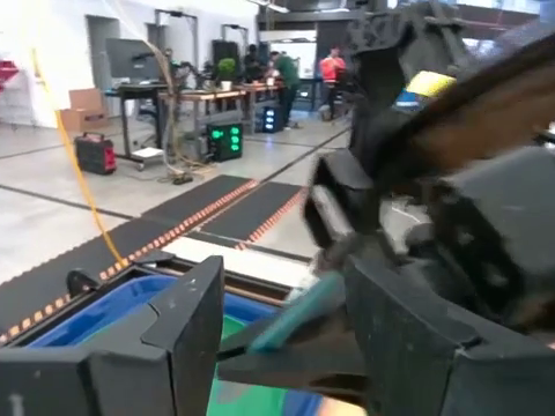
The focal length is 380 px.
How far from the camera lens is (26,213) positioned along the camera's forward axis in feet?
10.385

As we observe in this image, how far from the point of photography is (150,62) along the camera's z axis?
4654 mm

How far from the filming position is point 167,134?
4853 millimetres

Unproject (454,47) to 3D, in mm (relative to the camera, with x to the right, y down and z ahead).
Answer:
(142, -129, 312)

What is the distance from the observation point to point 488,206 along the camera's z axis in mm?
134

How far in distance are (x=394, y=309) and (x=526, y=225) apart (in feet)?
0.261

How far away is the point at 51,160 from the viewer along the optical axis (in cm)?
482.5

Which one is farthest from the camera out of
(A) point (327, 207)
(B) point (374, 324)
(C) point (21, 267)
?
(C) point (21, 267)

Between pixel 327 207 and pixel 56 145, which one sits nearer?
pixel 327 207

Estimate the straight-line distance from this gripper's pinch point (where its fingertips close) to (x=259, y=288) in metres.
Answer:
0.530

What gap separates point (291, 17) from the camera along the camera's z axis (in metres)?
5.910

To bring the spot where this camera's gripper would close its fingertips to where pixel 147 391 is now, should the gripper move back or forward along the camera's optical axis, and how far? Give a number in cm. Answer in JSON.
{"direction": "back", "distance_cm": 5.9}

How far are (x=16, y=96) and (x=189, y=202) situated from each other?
436.4cm

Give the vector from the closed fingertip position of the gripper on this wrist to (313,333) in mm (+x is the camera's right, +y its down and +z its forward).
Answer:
(14, 34, 54)

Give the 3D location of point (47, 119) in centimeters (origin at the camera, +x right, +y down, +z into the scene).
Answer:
(-381.6, -147.2, 590.7)

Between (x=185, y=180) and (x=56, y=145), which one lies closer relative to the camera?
(x=185, y=180)

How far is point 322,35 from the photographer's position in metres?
6.013

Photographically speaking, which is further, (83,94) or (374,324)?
(83,94)

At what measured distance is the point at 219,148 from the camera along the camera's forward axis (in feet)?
16.804

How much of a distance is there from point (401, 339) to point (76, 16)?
652.2 cm

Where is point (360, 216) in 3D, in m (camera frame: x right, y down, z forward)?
(0.042, 0.005, 0.197)

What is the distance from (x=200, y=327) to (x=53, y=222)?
348.3 centimetres

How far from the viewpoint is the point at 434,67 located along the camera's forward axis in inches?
12.20

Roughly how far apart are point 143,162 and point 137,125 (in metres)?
1.156

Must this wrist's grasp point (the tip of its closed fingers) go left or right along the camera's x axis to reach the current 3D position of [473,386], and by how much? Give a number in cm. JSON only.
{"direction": "right", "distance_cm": 2.7}

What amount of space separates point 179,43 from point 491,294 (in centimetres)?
607.1

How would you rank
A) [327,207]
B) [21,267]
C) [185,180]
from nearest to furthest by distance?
[327,207]
[21,267]
[185,180]
